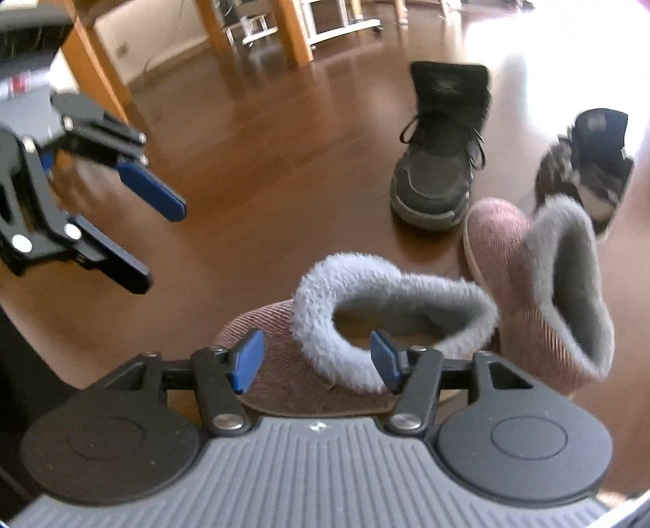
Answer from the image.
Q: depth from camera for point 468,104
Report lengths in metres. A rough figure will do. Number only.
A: 0.32
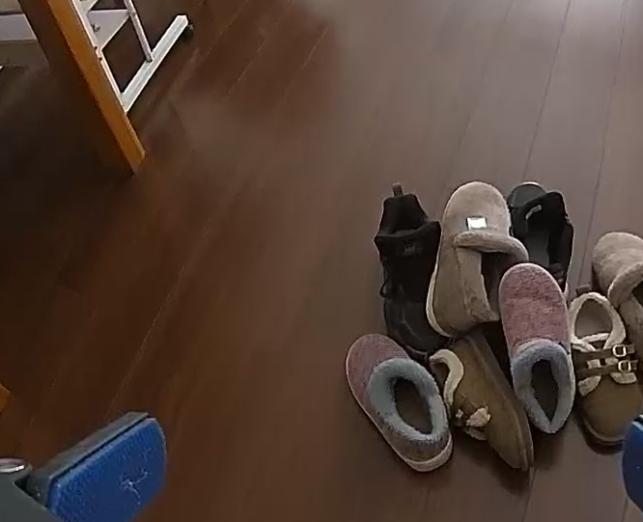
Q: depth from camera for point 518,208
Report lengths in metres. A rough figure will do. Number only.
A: 1.13
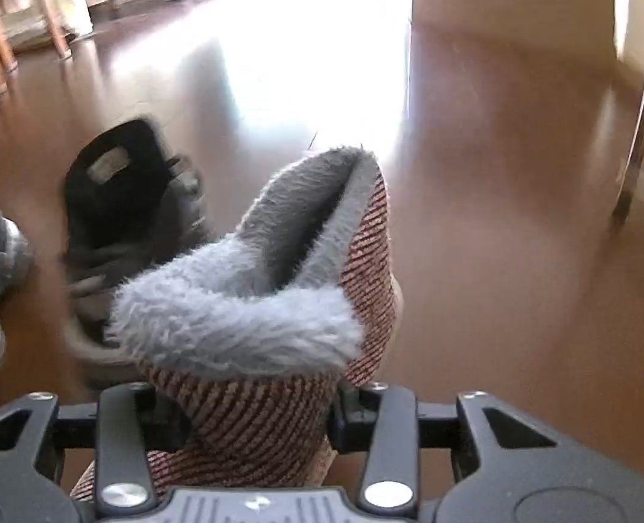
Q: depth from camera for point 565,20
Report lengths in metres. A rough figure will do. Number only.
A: 1.19
